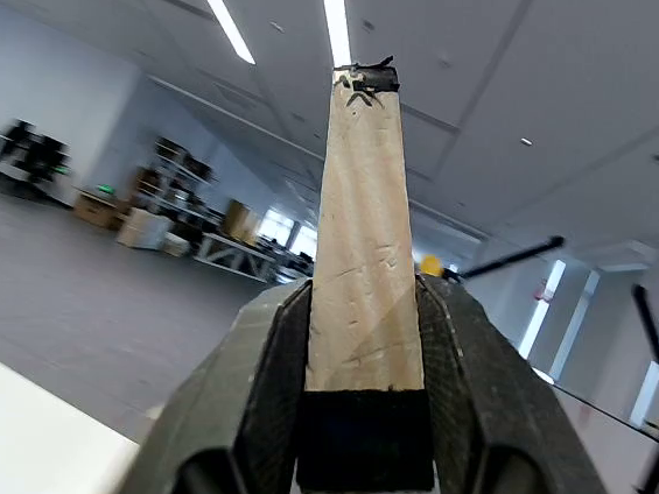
<question>Which is nearer to us in this shot, pixel [377, 99] or the bar located at [365, 262]?</question>
<answer>the bar located at [365, 262]</answer>
<question>Pixel [395, 146] closer than 300 millimetres to the lens? (Y/N)</question>
<answer>Y</answer>
<question>Is it more than 200 millimetres from the camera to pixel [360, 339]? (Y/N)</question>
<answer>N</answer>
<question>Quick one: depth of pixel [35, 395] (mm)?</question>
<answer>480 millimetres</answer>
<question>Is pixel [381, 382] set back farther from the camera than pixel [367, 145]? (Y/N)</question>
<answer>N</answer>
<question>Estimate the real-world distance between pixel [367, 145] and pixel [377, 99]. (Unit: mm)</question>
<answer>18 millimetres</answer>
